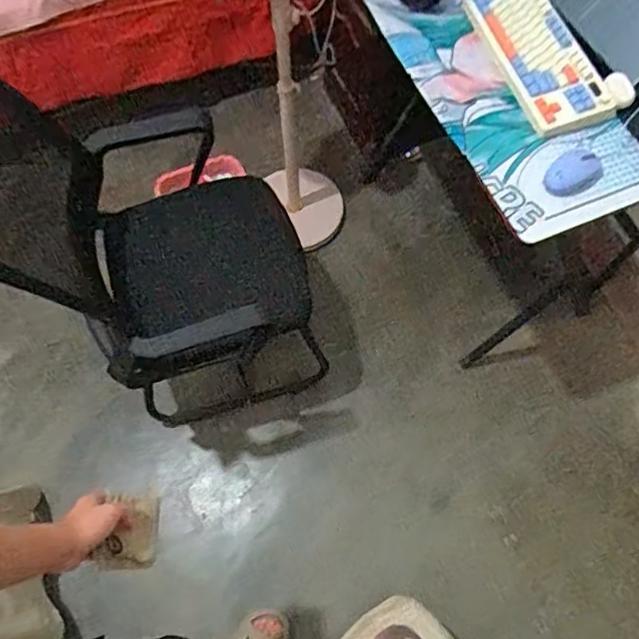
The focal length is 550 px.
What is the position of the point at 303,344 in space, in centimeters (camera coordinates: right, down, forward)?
(-4.5, 7.9, 158.9)

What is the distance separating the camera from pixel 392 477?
1542 mm

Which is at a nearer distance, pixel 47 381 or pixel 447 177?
pixel 47 381

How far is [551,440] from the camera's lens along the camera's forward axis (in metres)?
1.527

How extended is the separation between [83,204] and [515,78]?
1.236 meters

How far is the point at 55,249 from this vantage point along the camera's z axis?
181.7 cm

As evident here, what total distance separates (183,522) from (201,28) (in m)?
1.362

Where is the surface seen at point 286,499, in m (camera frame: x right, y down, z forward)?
(-0.093, 0.516, 1.516)

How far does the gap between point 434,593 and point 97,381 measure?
1.144 metres

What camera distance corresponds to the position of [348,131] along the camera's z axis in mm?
1856

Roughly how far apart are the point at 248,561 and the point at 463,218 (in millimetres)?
1246

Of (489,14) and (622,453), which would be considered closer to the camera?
(489,14)

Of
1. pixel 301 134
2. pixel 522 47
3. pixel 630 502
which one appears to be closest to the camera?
pixel 522 47

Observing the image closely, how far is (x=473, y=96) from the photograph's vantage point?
1.087m

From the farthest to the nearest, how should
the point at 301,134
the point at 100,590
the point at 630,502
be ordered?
the point at 301,134 > the point at 630,502 > the point at 100,590

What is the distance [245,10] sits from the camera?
5.276ft

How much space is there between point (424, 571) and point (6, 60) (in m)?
1.851

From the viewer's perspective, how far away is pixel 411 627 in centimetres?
113.2

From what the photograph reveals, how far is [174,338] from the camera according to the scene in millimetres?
1108

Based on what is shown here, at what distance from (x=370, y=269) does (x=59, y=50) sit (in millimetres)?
1065

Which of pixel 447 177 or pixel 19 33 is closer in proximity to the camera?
pixel 19 33

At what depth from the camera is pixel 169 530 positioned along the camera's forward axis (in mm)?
1453

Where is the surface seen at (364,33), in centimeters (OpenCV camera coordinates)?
(12.5, -77.5, 167.4)
